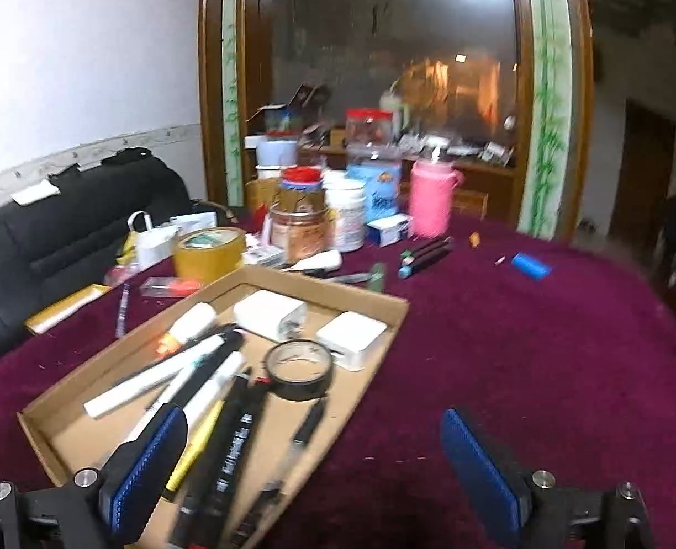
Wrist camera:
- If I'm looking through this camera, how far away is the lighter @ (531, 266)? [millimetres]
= 494
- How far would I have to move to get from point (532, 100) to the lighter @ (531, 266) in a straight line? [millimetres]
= 916
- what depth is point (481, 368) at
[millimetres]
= 291
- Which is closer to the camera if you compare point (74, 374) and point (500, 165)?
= point (74, 374)
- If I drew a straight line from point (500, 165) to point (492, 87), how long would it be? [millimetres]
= 350
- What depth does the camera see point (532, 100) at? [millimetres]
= 994
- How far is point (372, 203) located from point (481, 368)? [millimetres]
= 361
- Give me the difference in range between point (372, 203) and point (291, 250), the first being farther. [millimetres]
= 118
